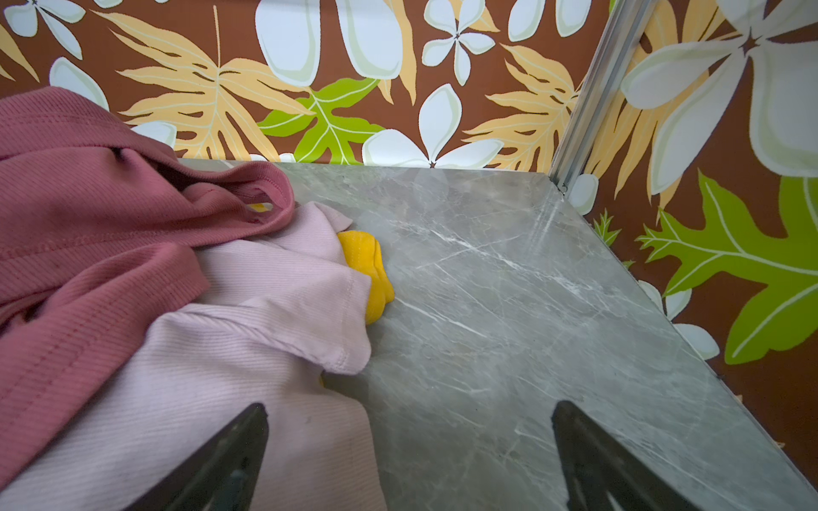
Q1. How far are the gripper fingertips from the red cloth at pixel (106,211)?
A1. 150 mm

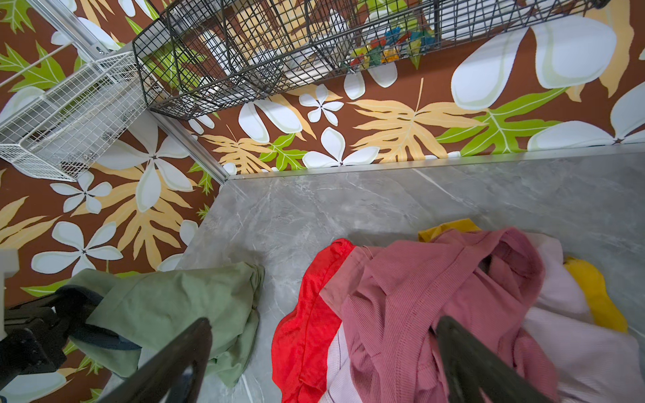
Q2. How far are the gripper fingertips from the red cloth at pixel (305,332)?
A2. 271 mm

